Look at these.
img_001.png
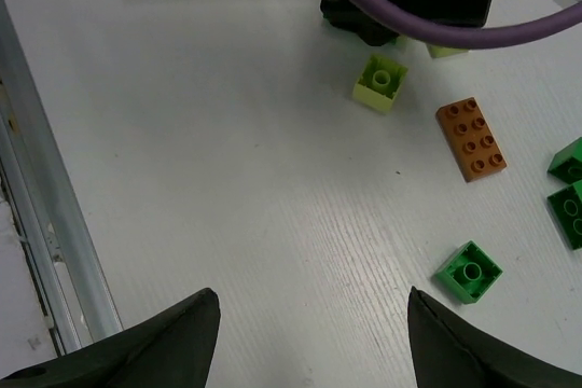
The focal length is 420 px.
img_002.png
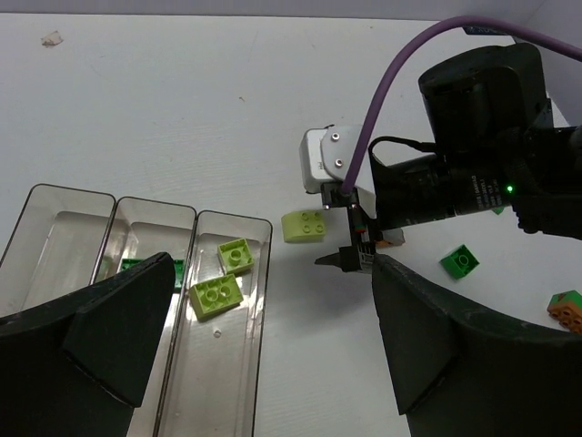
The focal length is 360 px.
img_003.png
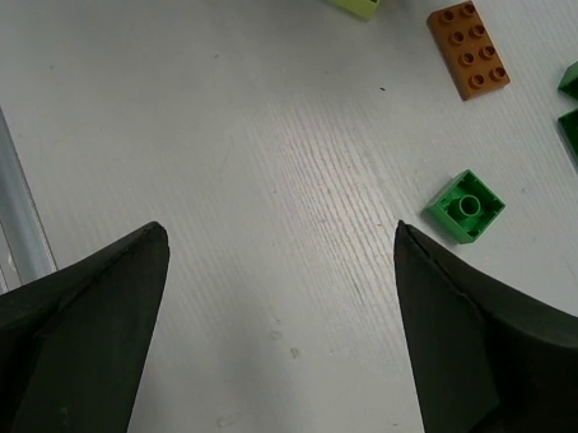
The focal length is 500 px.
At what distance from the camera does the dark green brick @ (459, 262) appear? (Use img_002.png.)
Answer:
About 45.2cm.
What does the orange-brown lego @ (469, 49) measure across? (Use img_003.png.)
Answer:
About 3.4cm.
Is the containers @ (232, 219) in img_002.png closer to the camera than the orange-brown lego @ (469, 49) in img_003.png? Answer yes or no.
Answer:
No.
